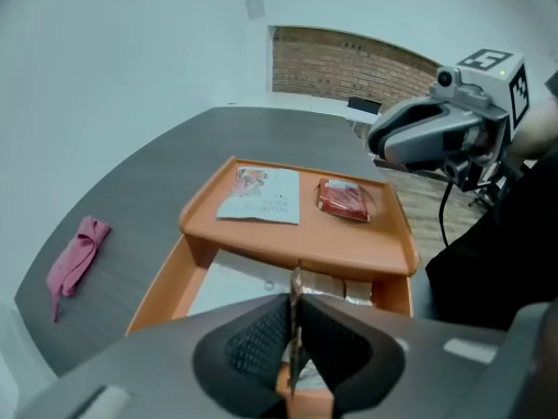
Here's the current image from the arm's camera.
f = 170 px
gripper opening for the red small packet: 2 inches
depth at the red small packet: 7 inches
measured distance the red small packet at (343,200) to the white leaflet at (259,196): 4 inches
